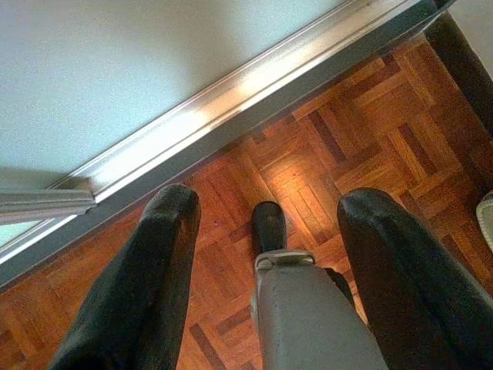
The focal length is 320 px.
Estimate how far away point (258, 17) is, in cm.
39.5
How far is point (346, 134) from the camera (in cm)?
65.7
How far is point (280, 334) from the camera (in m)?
0.171
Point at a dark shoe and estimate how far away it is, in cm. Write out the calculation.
Location: (267, 217)
Opposite edges: (253, 228), (285, 226)
Apparent size = sqrt((285 - 253)^2 + (228 - 226)^2) = 32 px
Physical size: about 6.5 cm
Depth = focal length * physical size / apparent size = 320 * 6.5 / 32 = 65.0 cm
